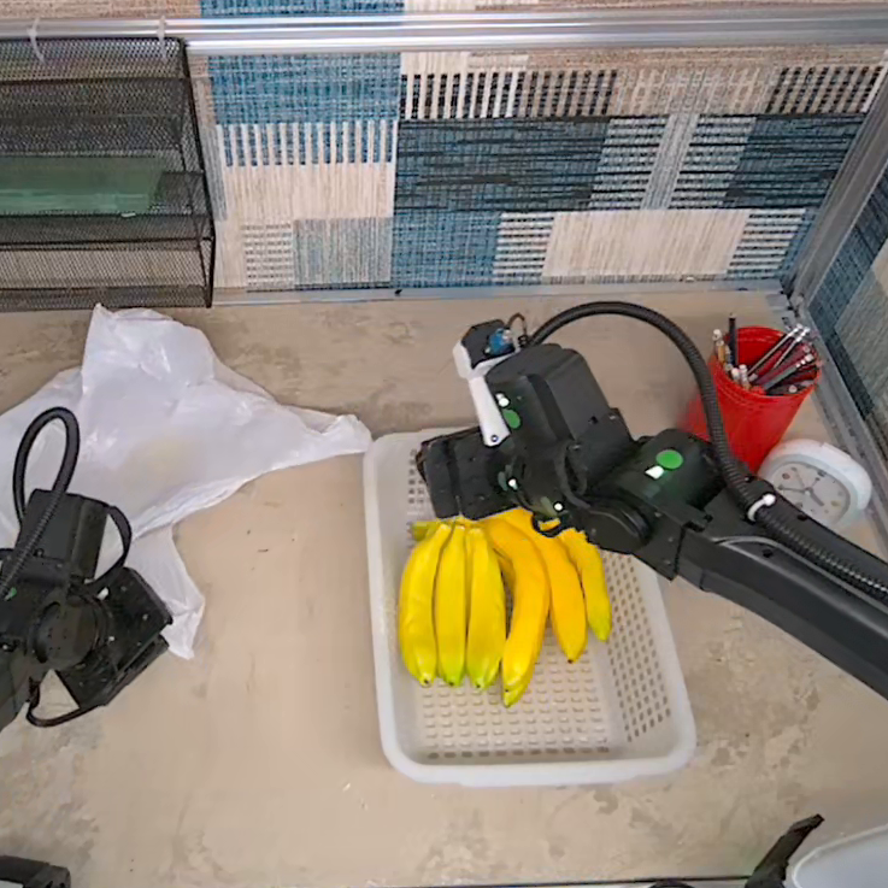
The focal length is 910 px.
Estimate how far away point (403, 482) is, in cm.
98.0
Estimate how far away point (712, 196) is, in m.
1.172
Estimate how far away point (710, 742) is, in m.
0.862
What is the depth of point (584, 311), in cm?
67.2
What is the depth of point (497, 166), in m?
1.134
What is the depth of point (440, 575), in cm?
90.5
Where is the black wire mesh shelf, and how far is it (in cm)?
(33, 174), 107.7 cm
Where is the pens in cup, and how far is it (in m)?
(793, 363), 0.965 m
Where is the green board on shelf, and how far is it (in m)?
(105, 187), 1.089 m
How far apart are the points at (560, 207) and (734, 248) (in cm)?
26.1
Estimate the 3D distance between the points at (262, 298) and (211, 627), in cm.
49.1
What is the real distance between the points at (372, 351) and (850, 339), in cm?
61.7
